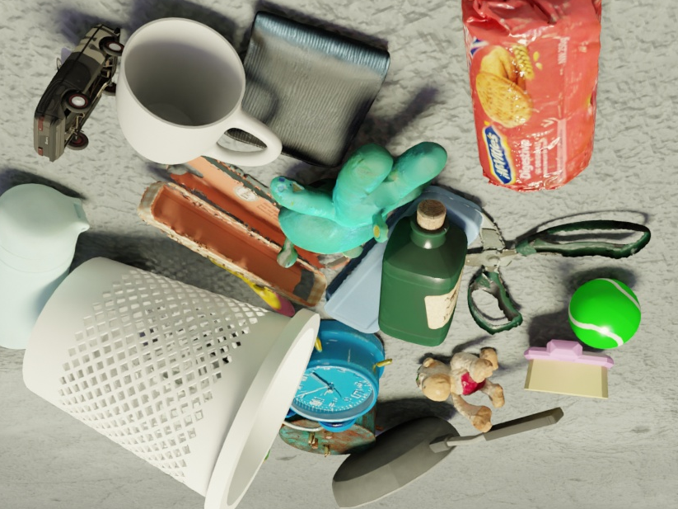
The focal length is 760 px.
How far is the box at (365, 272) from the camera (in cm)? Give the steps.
Edge pixels: (334, 319), (466, 198)
Real size ≈ 16.0 cm
Size in pixels = √((466 - 334)² + (319 - 198)²) = 179 px
Distance = focal length · real size / size in pixels = 760 · 16.0 / 179 = 67.9 cm
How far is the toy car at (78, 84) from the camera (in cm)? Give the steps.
Edge pixels: (117, 28), (47, 158)
Real size ≈ 9.0 cm
Size in pixels = √((117 - 47)² + (158 - 28)²) = 148 px
Distance = focal length · real size / size in pixels = 760 · 9.0 / 148 = 46.2 cm
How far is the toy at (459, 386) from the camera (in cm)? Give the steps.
Edge pixels: (417, 386), (501, 386)
Real size ≈ 9.3 cm
Size in pixels = 501 - 417 = 84 px
Distance = focal length · real size / size in pixels = 760 · 9.3 / 84 = 84.1 cm
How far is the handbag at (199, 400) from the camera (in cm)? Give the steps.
Edge pixels: (117, 371), (276, 371)
Real size ≈ 18.2 cm
Size in pixels = 276 - 117 = 159 px
Distance = focal length · real size / size in pixels = 760 · 18.2 / 159 = 87.0 cm
